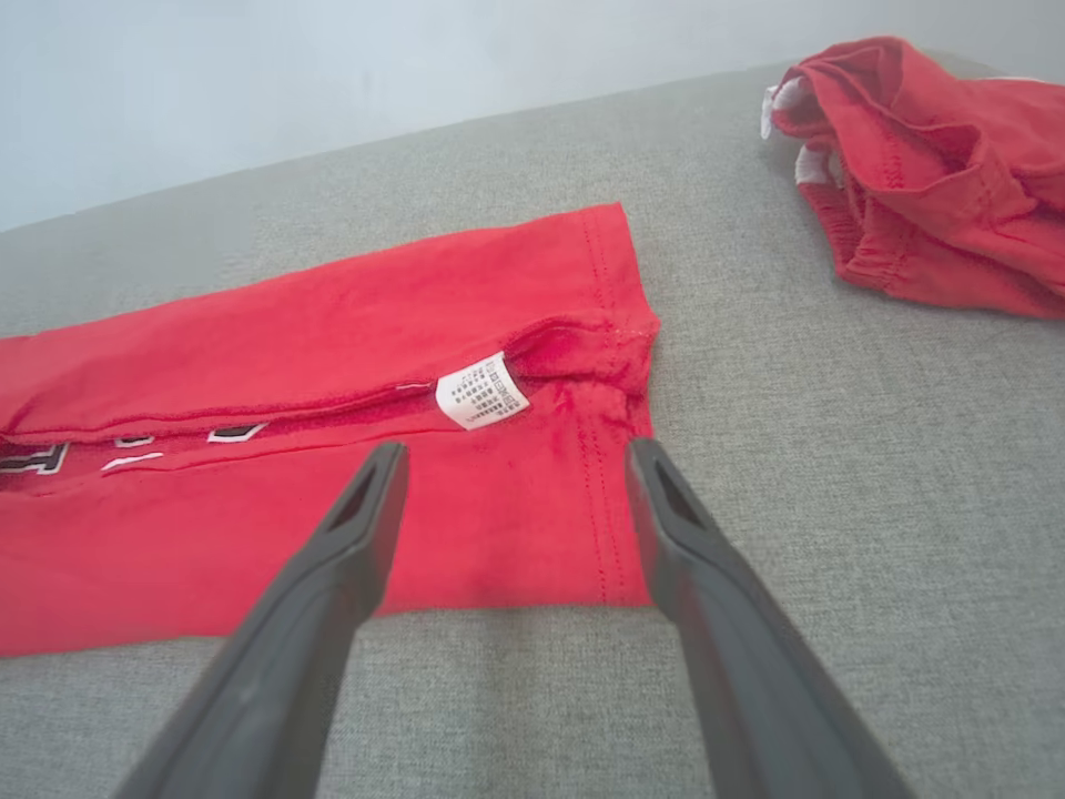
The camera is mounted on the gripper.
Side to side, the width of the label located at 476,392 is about 25 millimeters.
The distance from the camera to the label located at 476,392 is 178 millimeters.
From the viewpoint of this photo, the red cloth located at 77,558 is 188 millimeters away.
